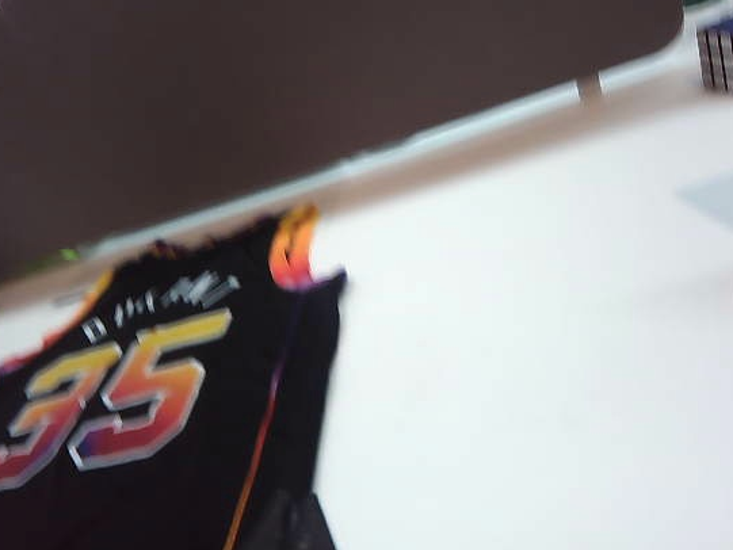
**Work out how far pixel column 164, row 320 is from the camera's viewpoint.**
Approximately 623 mm.

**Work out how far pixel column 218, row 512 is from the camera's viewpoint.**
Approximately 355 mm.

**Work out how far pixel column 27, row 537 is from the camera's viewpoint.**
Approximately 401 mm.

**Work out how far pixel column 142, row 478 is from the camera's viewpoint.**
Approximately 406 mm.

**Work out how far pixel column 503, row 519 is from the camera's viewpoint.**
Approximately 297 mm.

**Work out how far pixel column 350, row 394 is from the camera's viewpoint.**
Approximately 419 mm.

